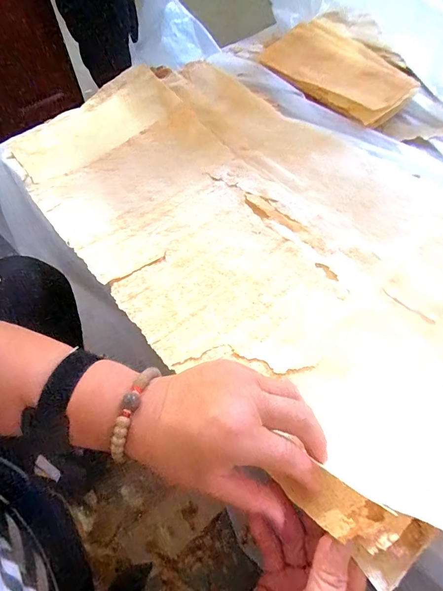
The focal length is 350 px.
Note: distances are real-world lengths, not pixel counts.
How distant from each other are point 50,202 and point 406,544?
517mm

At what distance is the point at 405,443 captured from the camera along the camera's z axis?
284 millimetres

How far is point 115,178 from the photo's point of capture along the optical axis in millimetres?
501

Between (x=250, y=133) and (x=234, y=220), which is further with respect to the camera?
(x=250, y=133)

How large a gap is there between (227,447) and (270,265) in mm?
234

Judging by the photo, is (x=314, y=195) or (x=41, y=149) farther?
(x=41, y=149)

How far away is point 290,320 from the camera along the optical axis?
0.376 metres

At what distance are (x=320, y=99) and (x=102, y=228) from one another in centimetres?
41.7

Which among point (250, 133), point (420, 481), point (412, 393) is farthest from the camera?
point (250, 133)

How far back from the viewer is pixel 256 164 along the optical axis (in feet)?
1.668

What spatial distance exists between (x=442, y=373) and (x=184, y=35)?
27.06 inches

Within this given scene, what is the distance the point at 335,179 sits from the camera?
1.582 feet

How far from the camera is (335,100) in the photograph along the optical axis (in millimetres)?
580

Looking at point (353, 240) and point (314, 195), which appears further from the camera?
point (314, 195)

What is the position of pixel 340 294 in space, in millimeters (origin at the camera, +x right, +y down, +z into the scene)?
(131, -1, 389)

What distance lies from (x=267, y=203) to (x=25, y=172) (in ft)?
1.185

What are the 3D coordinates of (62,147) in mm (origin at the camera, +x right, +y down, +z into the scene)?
(-248, -232, 553)

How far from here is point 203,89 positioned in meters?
0.585

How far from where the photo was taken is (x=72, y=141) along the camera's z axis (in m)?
0.555

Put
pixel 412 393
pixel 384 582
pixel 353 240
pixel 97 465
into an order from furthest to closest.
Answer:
pixel 97 465 > pixel 353 240 > pixel 412 393 > pixel 384 582

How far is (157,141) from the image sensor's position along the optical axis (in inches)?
20.89

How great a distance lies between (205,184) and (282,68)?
32.0cm

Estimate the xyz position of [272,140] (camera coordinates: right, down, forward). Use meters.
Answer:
(0.077, -0.235, 0.536)
